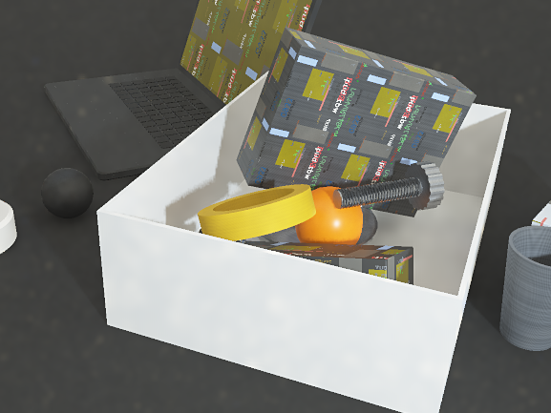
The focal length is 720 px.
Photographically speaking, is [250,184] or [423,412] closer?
[423,412]

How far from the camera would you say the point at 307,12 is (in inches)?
36.53

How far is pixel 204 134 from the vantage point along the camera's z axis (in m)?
0.763

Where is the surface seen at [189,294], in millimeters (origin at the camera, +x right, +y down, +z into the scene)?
(-72, 73, 601)

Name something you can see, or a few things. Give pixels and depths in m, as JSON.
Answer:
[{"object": "bolt", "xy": [413, 187], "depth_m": 0.710}, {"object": "cup", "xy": [537, 286], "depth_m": 0.611}, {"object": "laptop", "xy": [189, 92], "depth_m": 1.138}]

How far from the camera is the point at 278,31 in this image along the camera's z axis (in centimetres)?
98.1

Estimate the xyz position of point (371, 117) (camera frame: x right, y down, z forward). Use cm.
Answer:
(9.6, -8.9, 72.1)

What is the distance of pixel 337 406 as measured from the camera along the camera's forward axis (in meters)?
0.579

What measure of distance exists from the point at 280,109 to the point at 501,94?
2.189ft

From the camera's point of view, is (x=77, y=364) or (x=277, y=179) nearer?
(x=77, y=364)

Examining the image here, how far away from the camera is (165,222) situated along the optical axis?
71.7cm

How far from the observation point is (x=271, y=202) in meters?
0.604

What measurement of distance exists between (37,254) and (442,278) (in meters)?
0.420

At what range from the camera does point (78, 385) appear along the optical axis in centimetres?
58.6

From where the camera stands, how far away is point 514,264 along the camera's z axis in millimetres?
622

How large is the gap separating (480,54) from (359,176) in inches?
30.90

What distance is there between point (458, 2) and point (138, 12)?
78.7 cm

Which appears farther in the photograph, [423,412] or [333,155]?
[333,155]
